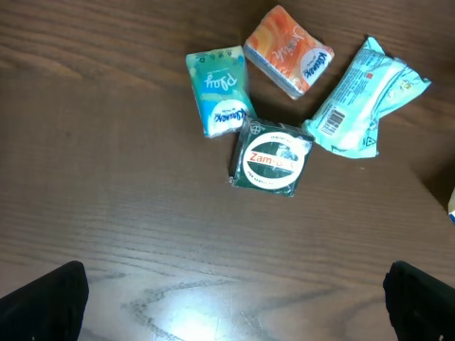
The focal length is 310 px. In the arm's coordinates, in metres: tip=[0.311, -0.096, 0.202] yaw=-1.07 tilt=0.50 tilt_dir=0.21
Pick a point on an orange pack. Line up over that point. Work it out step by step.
Orange pack: pixel (292, 57)
Where the gripper would land: (201, 209)
Error right in the image ≈ 0.081 m
Error up in the image ≈ 0.142 m
Image right, in the arm's axes = (cos(yaw), sin(yaw)) = (cos(-1.07), sin(-1.07)) = (0.480, -0.877)
Image up, in the arm's axes = (-sin(yaw), cos(yaw)) = (0.877, 0.480)
Move = error right × image right + error up × image up = 0.081 × (0.480, -0.877) + 0.142 × (0.877, 0.480) = (0.163, -0.003) m
Goal = tip + move = (0.311, -0.096) + (0.163, -0.003) = (0.474, -0.099) m
Length of the move = √(0.163² + (-0.003)²) = 0.163 m
Lined up already (within 0.02 m)? 0.163 ≥ 0.02, so no
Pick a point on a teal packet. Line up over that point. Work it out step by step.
Teal packet: pixel (380, 84)
Where the gripper would land: (201, 209)
Error right in the image ≈ 0.166 m
Error up in the image ≈ 0.120 m
Image right, in the arm's axes = (cos(yaw), sin(yaw)) = (cos(-1.07), sin(-1.07)) = (0.480, -0.877)
Image up, in the arm's axes = (-sin(yaw), cos(yaw)) = (0.877, 0.480)
Move = error right × image right + error up × image up = 0.166 × (0.480, -0.877) + 0.120 × (0.877, 0.480) = (0.185, -0.088) m
Goal = tip + move = (0.311, -0.096) + (0.185, -0.088) = (0.496, -0.184) m
Length of the move = √(0.185² + (-0.088)²) = 0.205 m
Lined up already (within 0.02 m)? 0.205 ≥ 0.02, so no
